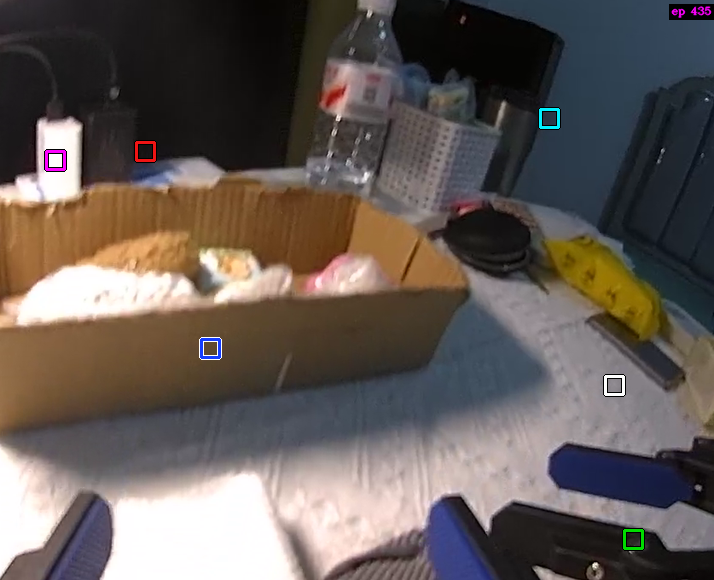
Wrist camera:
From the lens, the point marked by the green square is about 0.116 m away.
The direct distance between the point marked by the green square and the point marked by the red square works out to 0.962 m.
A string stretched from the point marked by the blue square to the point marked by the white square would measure 0.330 m.
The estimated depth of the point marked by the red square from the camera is 0.895 m.
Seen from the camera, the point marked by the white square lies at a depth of 0.391 m.
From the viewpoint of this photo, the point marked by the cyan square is 2.031 m away.
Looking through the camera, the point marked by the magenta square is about 0.337 m away.
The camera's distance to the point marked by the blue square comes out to 0.220 m.
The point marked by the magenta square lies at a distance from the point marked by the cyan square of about 2.088 m.
